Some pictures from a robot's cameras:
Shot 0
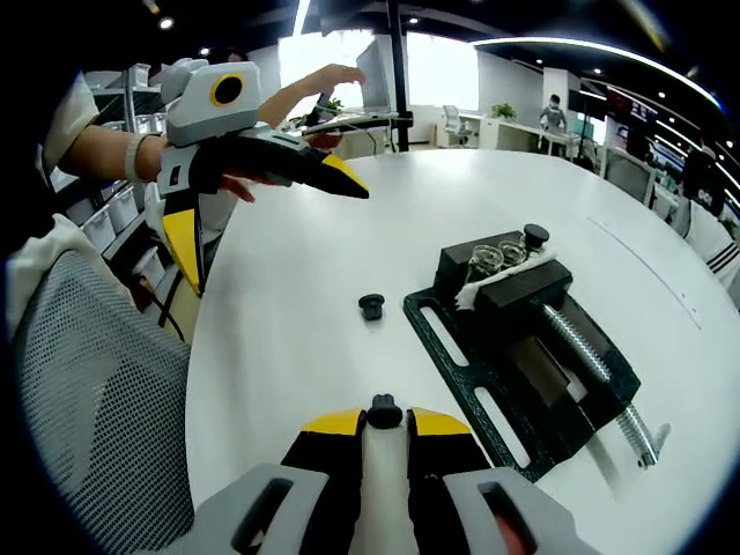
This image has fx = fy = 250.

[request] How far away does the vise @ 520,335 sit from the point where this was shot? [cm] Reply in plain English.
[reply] Depth: 12.6 centimeters.
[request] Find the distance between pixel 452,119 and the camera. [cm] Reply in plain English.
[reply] Around 323.8 centimeters.
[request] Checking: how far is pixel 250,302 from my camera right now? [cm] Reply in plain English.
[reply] Looks like 19.7 centimeters.
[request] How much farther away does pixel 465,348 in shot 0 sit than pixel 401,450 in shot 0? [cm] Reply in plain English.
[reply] 4.0 centimeters.
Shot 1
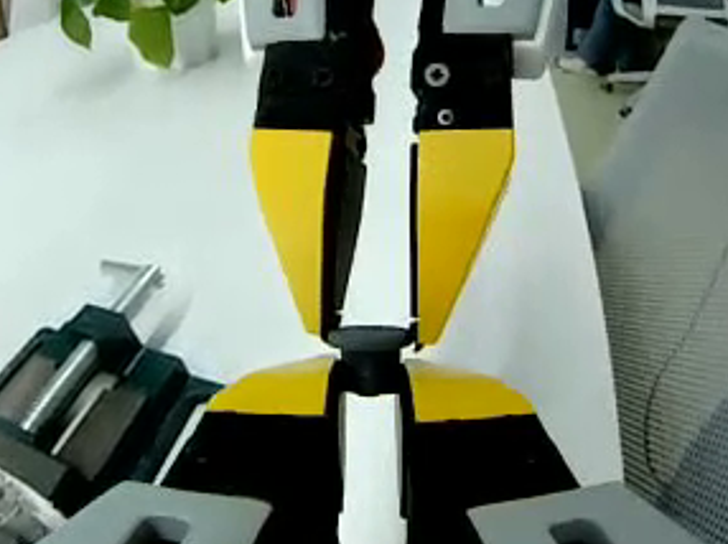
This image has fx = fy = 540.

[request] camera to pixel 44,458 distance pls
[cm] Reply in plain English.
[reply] It's roughly 18.0 centimeters from the lens.
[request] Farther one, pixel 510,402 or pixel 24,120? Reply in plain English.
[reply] Pixel 24,120 is further away.
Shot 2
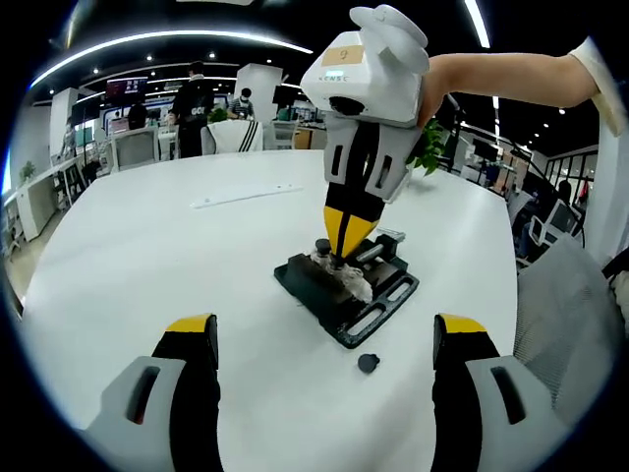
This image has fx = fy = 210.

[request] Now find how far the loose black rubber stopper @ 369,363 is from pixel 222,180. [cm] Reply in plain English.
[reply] Close to 57.9 centimeters.
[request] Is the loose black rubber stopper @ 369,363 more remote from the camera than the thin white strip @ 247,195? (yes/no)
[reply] No
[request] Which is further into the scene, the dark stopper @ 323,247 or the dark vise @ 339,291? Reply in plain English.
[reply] The more distant is the dark stopper.
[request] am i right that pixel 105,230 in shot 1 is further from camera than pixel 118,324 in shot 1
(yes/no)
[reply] Yes
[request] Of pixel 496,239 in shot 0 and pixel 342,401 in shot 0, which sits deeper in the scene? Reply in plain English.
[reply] Pixel 496,239 in shot 0 is further away.
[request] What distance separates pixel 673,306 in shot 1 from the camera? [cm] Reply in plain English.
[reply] 27.7 centimeters from the camera.
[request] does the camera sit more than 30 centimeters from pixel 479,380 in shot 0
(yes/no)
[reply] No
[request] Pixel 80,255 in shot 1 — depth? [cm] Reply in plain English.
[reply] Estimated at 36.0 centimeters.
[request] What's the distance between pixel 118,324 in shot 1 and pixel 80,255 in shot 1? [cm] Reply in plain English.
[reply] About 14.7 centimeters.
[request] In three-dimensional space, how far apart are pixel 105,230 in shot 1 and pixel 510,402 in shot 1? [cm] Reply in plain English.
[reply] 37.0 centimeters or so.
